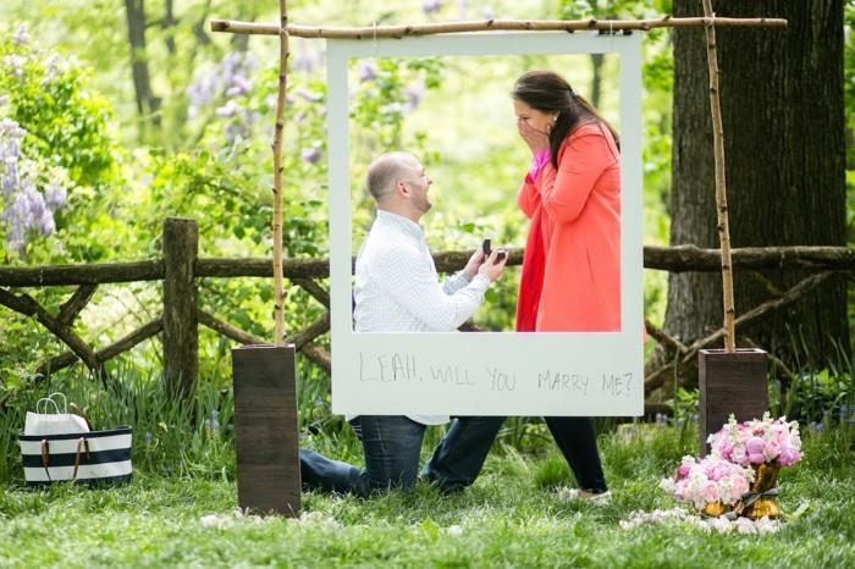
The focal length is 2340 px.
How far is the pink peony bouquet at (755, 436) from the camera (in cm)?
872.7
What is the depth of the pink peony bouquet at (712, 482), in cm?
863.3
